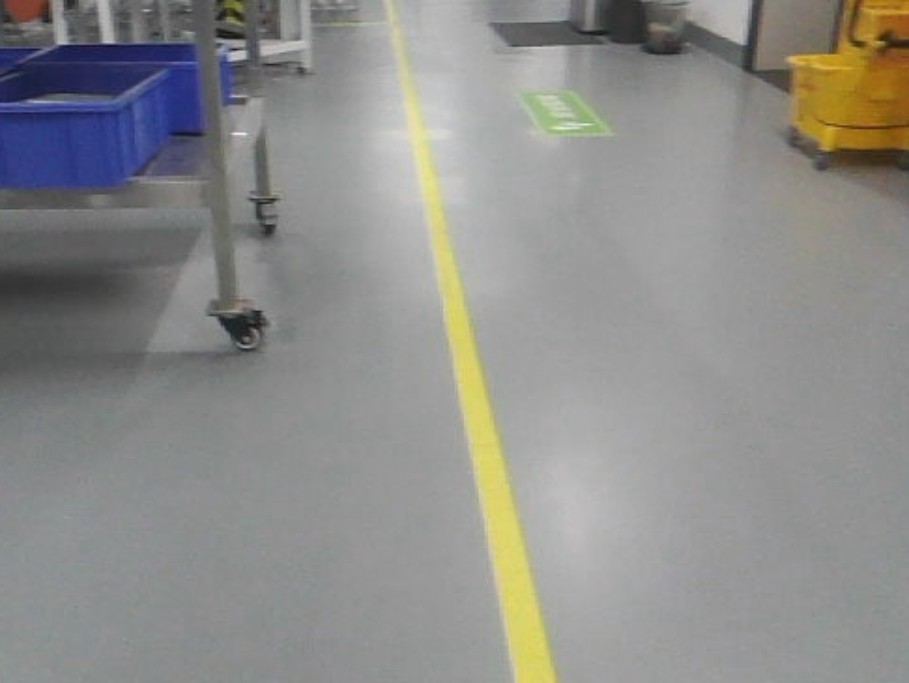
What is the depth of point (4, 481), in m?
1.62
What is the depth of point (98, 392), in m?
1.92
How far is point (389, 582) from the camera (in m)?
1.36
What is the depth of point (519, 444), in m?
1.68
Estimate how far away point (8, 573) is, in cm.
139.7
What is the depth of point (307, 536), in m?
1.45
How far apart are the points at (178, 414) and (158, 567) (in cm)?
44.3
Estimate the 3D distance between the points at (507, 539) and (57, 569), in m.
0.70
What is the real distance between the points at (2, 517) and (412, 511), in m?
0.68
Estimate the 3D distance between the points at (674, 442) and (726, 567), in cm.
34.4
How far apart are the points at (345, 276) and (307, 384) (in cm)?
50.4
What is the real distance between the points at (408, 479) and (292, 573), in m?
0.31
